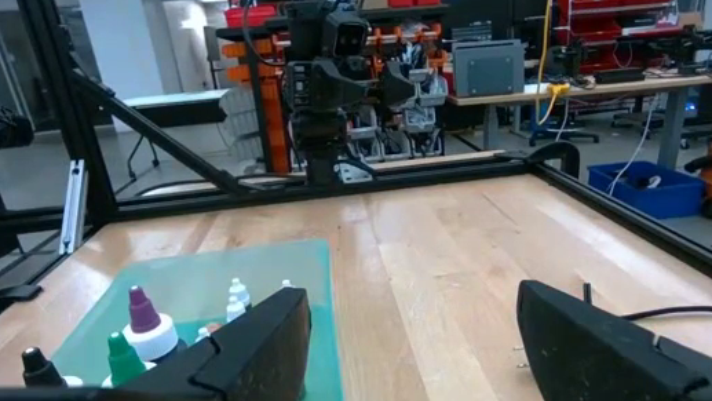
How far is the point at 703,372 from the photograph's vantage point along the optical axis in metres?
0.058

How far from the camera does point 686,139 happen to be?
2971mm

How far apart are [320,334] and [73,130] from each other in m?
0.523

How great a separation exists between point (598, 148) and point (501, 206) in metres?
3.169

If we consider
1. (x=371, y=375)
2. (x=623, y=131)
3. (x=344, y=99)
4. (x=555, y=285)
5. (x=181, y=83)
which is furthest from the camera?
(x=181, y=83)

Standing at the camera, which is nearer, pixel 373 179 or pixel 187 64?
pixel 373 179

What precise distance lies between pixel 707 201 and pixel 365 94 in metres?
2.491

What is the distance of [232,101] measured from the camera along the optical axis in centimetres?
257.6

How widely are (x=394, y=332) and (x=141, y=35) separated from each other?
4328mm

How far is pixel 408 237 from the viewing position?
0.555m

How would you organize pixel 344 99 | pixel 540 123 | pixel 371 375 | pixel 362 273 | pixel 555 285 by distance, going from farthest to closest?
1. pixel 540 123
2. pixel 344 99
3. pixel 362 273
4. pixel 555 285
5. pixel 371 375

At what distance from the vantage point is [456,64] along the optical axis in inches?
86.53

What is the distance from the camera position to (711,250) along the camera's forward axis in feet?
1.395

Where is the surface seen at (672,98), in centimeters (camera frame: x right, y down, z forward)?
(185.9, -59.8, 255.5)

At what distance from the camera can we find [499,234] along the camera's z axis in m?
0.537

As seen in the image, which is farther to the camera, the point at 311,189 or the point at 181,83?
the point at 181,83

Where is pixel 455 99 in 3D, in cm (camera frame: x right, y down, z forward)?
(48.4, -48.7, 217.6)

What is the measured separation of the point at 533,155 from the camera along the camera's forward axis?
29.28 inches

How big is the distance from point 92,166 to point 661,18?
4.247m

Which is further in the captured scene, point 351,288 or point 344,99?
point 344,99

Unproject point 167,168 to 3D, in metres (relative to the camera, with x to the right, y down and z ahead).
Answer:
(-1.594, -0.264, 3.851)

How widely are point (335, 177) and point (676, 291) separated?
0.496m

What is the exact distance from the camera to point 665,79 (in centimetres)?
232.8
